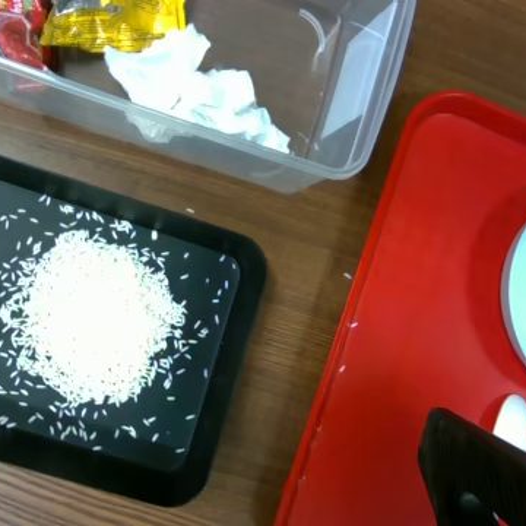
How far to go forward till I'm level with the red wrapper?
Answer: 28.1 cm
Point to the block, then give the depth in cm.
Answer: No block in view, so I can't say.
